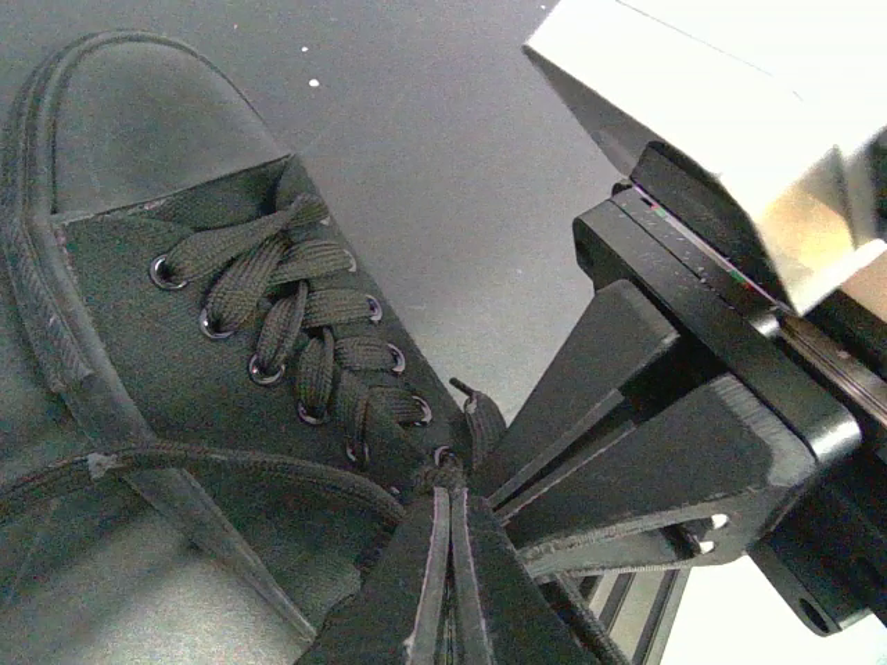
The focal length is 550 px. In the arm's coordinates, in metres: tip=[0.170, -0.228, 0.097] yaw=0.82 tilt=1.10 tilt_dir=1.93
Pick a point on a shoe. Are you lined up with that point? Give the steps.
Shoe: pixel (201, 308)
Going straight down, the gripper lands at: (294, 548)
Gap right in the picture ≈ -0.036 m
Gap up in the picture ≈ 0.052 m
Picture right, in the arm's axes = (cos(yaw), sin(yaw)) = (cos(0.82), sin(0.82)) = (0.682, 0.731)
Picture up, in the arm's axes = (-sin(yaw), cos(yaw)) = (-0.731, 0.682)
Move = gap right × picture right + gap up × picture up = -0.036 × (0.682, 0.731) + 0.052 × (-0.731, 0.682) = (-0.063, 0.009) m
Goal = tip + move = (0.170, -0.228) + (-0.063, 0.009) = (0.107, -0.219) m
Length of the move = √((-0.063)² + 0.009²) = 0.064 m
Lined up (within 0.02 m)? 0.064 ≥ 0.02, so no
